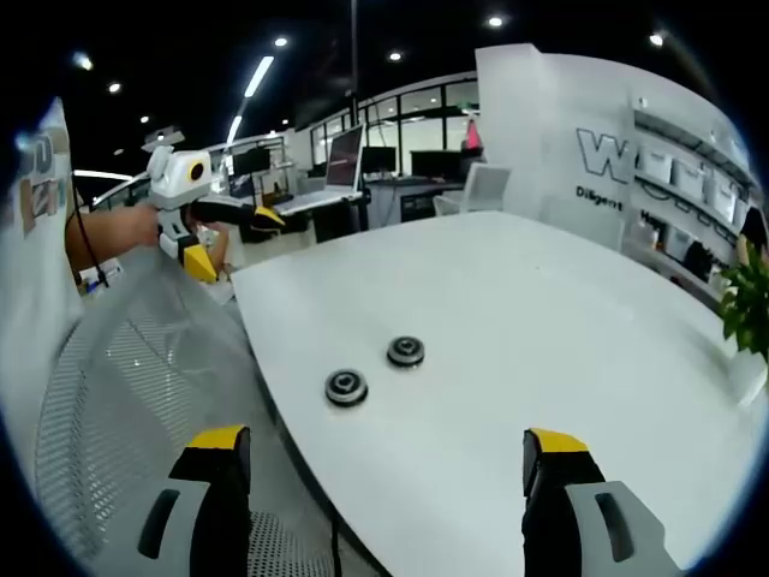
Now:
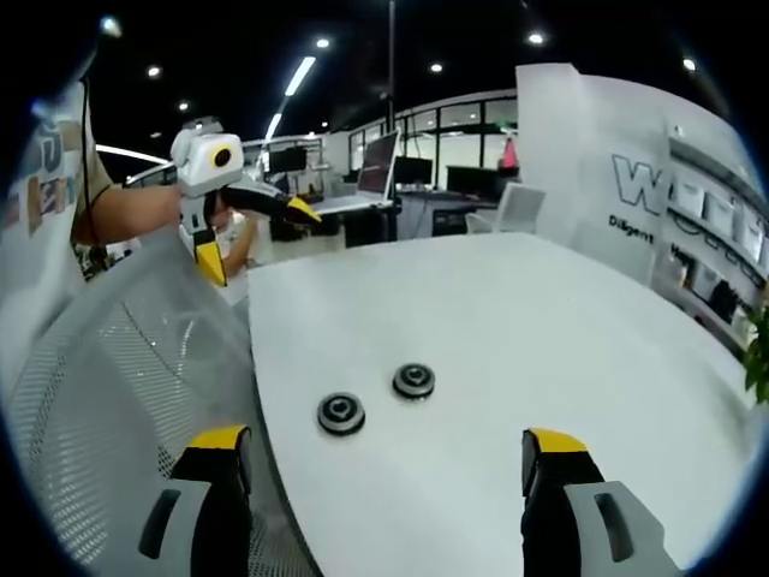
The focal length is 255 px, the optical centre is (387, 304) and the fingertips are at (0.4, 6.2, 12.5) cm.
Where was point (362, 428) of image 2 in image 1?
[366, 398]
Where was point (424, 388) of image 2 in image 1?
[416, 357]
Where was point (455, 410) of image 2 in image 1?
[446, 374]
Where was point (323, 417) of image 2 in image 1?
[330, 391]
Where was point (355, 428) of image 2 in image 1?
[359, 399]
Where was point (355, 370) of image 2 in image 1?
[350, 347]
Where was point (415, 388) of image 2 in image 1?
[407, 357]
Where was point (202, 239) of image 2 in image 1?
[187, 243]
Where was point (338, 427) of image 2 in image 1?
[344, 399]
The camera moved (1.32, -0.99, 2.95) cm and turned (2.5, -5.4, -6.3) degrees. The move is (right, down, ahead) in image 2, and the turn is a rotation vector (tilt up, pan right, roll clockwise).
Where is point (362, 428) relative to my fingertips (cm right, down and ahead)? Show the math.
Same point in image 1: (366, 398)
Lens distortion: too large to triangulate
Depth by eye ~ 21.5 cm
Right of the camera ~ -2.4 cm
Down from the camera ~ 11.4 cm
From the fingertips = (right, down, depth) - fingertips = (-2.4, 11.4, 21.5) - (0.4, 6.2, 12.5) = (-2.8, 5.2, 9.0) cm
Between the fingers? no
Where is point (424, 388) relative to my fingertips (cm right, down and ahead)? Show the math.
Same point in image 1: (416, 357)
Lens distortion: too large to triangulate
Depth by eye ~ 23.7 cm
Right of the camera ~ 3.6 cm
Down from the camera ~ 8.2 cm
From the fingertips = (right, down, depth) - fingertips = (3.6, 8.2, 23.7) - (0.4, 6.2, 12.5) = (3.2, 2.0, 11.2) cm
Between the fingers? no
